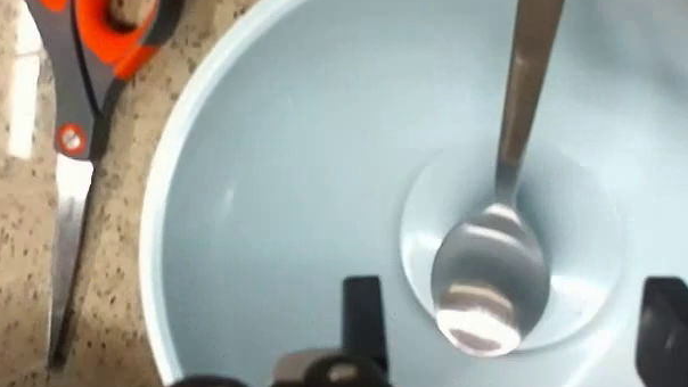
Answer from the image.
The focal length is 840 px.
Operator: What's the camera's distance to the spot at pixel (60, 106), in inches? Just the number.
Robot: 12.8
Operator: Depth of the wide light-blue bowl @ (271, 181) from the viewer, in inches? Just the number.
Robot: 9.4
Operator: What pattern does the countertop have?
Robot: Brown speckles on beige
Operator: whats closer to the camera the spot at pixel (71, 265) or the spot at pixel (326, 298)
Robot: spot at pixel (326, 298)
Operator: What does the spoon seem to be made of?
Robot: The spoon seems to be made of shiny metal.
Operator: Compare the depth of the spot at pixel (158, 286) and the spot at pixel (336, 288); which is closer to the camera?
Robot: spot at pixel (158, 286)
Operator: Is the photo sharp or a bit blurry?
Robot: A bit blurry
